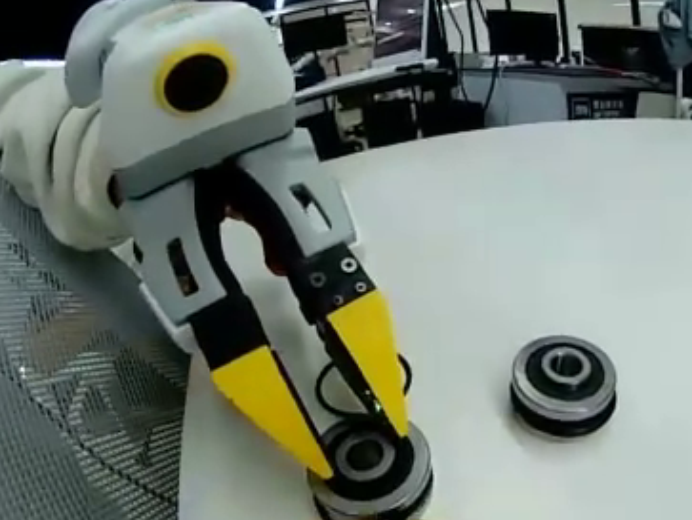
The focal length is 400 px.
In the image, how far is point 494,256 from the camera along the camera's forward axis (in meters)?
0.25

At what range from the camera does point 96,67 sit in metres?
0.12

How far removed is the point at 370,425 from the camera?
12.7cm

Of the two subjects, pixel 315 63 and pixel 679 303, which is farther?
pixel 315 63

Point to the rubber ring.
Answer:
[418,471]

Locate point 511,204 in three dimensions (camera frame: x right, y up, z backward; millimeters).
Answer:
(137, 50, -318)

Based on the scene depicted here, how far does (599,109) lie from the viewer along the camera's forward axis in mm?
1700

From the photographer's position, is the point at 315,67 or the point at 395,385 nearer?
the point at 395,385

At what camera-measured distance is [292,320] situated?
23.2cm

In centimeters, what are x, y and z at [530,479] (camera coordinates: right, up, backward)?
(6.3, -7.4, -11.3)

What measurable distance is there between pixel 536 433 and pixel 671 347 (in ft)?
0.30

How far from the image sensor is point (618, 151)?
42.7 centimetres

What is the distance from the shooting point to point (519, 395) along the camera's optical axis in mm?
130

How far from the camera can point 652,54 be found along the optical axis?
63.72 inches

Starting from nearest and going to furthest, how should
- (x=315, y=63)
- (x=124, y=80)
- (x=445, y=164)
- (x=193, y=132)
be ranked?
1. (x=124, y=80)
2. (x=193, y=132)
3. (x=445, y=164)
4. (x=315, y=63)

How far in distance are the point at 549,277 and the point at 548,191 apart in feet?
0.50

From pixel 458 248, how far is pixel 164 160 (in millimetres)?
194

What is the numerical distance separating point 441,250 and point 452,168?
0.20m
